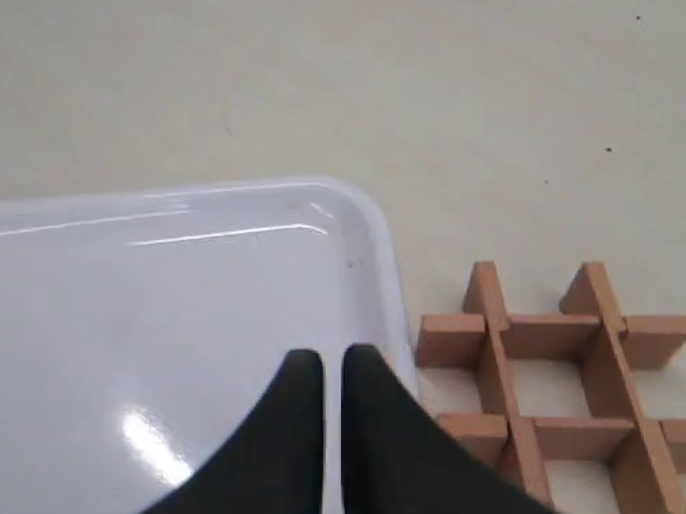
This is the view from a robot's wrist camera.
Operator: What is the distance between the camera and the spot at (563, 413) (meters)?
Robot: It's roughly 0.208 m from the lens.
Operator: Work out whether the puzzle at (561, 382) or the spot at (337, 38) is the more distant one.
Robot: The more distant is the spot at (337, 38).
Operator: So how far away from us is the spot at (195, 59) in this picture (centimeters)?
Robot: It's roughly 31.4 cm from the lens.
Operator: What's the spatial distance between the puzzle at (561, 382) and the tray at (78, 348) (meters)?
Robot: Best guess: 0.155 m.
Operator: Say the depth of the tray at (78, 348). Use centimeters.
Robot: Its depth is about 22.0 cm.
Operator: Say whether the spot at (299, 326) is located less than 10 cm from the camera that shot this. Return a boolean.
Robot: False
